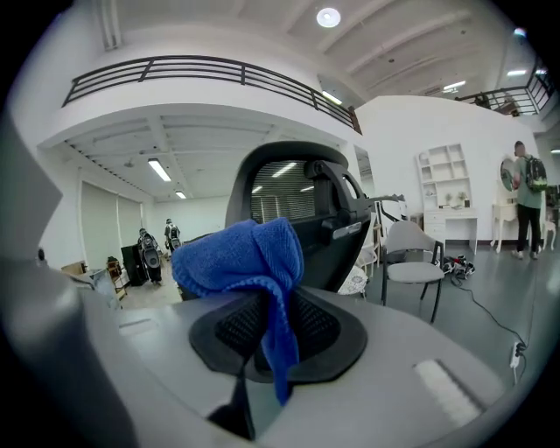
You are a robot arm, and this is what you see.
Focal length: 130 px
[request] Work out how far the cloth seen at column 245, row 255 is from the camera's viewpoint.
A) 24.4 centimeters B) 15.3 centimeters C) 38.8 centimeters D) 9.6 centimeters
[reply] D
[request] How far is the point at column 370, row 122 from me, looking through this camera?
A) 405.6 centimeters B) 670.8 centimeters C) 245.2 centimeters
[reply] C
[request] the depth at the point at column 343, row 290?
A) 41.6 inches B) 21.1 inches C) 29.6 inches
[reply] C
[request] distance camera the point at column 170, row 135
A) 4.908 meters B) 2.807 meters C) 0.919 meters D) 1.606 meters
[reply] D
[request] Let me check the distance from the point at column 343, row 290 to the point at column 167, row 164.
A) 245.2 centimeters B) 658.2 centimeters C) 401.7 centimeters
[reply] C
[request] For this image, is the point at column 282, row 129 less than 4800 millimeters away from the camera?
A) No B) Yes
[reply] B
